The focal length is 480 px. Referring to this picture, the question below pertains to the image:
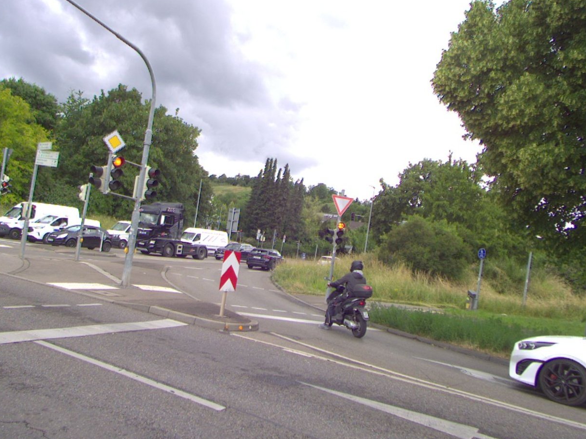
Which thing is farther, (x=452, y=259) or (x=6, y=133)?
(x=6, y=133)

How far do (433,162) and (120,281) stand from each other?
39.3 m

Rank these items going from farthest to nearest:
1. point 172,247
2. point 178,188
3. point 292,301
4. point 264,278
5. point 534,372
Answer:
point 178,188, point 172,247, point 264,278, point 292,301, point 534,372

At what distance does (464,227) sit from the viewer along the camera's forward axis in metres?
33.2

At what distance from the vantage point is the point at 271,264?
31.6m

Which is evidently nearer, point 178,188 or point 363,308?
point 363,308

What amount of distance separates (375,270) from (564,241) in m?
13.9

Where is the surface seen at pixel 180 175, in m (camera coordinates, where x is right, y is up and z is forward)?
(-14.73, 5.55, 61.86)

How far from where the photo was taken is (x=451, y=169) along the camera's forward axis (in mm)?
37293

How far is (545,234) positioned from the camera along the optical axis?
1243 centimetres

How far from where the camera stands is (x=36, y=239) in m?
28.6

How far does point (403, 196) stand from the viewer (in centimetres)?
4439

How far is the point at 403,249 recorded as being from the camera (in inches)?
1071

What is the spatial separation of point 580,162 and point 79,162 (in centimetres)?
5336

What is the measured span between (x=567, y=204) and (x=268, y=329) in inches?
293

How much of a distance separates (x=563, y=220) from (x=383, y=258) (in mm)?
15291

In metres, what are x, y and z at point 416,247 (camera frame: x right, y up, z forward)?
(6.73, -1.48, 26.62)

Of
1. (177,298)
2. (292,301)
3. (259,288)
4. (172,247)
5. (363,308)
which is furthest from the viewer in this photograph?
(172,247)

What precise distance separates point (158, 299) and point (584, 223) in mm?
10514

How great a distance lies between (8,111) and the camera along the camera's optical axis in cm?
4714

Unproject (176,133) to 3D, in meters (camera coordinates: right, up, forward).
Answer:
(-14.80, 10.41, 60.05)

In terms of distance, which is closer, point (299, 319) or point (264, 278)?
point (299, 319)

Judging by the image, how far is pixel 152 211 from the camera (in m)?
32.3
